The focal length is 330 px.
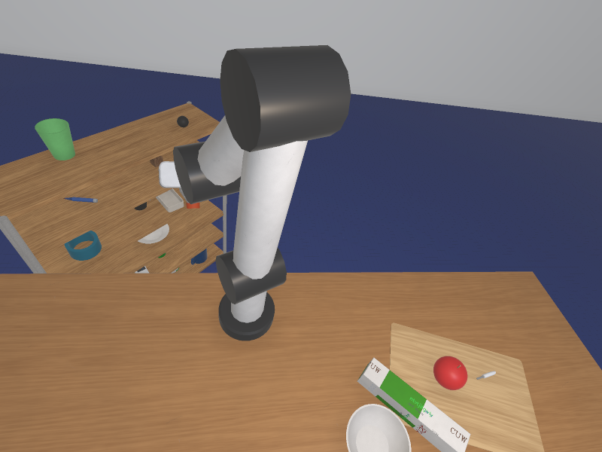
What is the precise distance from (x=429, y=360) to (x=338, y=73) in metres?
0.634

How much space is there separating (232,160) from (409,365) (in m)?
0.564

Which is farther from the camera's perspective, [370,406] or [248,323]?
[248,323]

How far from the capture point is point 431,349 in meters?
0.716

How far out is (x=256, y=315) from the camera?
64.1 cm

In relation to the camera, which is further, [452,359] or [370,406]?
[452,359]

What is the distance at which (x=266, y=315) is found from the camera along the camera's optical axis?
67.0cm

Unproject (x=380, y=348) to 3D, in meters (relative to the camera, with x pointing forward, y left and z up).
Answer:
(0.700, -0.170, -0.262)

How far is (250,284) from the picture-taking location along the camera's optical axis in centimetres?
53.3

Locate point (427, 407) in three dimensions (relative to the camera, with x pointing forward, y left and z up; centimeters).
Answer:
(59.3, -22.9, -32.9)

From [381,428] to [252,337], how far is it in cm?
28.9

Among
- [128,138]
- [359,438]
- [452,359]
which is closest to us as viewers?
[359,438]

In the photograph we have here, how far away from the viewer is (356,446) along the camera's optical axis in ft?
1.858

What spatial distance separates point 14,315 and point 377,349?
28.27 inches

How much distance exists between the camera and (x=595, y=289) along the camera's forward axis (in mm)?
2108

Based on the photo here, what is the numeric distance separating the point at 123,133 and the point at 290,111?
102.4 cm

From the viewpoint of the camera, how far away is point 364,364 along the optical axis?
26.42 inches

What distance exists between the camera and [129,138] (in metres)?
1.082

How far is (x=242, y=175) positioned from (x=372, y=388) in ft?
1.587

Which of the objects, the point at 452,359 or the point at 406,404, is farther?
the point at 452,359

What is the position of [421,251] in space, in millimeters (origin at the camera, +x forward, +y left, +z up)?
(2072, -762, -165)

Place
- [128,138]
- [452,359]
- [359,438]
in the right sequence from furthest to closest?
1. [128,138]
2. [452,359]
3. [359,438]

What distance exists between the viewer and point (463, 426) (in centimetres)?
62.1
